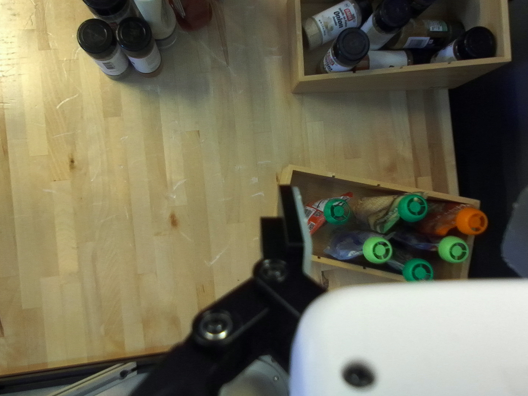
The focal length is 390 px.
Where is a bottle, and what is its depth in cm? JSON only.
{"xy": [95, 37], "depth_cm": 47.9}
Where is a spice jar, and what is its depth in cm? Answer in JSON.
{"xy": [134, 35], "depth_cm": 48.0}
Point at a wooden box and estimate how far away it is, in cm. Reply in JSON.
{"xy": [364, 80], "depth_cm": 55.8}
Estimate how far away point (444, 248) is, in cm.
45.9
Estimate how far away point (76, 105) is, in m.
0.581
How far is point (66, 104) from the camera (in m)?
0.580
